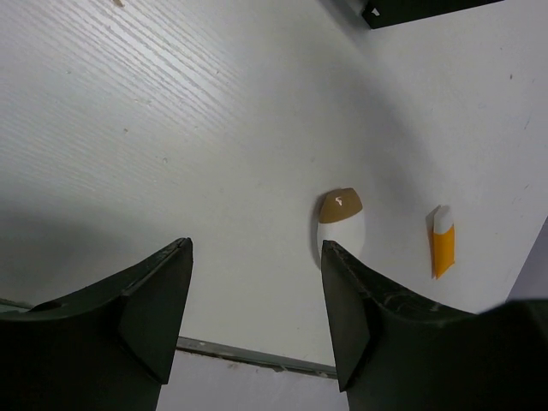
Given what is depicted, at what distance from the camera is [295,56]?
0.289 meters

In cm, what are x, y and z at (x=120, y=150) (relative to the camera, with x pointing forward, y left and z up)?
(23.4, 10.3, 4.1)

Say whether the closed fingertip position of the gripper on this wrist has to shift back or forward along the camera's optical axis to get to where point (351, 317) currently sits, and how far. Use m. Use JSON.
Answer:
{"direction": "back", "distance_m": 0.056}

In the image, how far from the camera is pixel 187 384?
0.312 m

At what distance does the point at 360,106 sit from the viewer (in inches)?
13.48

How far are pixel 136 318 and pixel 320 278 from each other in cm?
30.9

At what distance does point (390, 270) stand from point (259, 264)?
21.4 centimetres

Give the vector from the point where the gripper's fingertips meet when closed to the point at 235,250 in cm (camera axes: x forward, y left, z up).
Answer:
(15.9, 2.4, -2.1)

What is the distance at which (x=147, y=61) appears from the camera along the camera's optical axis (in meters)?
0.229

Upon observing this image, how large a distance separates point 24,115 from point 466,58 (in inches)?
18.46

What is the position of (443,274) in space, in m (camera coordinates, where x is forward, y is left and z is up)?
(0.529, -0.278, -0.104)

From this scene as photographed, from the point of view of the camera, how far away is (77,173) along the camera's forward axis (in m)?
0.224

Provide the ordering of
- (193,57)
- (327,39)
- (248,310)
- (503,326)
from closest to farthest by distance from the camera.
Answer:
(503,326), (193,57), (327,39), (248,310)

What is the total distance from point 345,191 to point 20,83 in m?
0.277

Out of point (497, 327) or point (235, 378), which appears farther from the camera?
point (235, 378)

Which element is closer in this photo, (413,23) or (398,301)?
(398,301)

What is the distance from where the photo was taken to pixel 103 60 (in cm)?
21.5

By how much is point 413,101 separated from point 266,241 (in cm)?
23.8

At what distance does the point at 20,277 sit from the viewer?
0.729ft

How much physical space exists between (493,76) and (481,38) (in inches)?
2.51

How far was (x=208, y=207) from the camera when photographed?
282 mm

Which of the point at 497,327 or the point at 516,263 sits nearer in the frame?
the point at 497,327

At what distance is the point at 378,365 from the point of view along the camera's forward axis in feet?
0.238

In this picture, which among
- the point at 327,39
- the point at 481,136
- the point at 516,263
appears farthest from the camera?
the point at 516,263

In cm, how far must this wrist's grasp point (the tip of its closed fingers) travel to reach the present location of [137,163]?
13.8

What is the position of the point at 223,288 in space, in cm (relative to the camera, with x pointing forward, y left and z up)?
(31.2, 4.0, -7.4)

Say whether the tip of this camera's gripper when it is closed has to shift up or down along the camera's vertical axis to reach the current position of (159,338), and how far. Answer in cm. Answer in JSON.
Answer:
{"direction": "down", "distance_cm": 2.5}
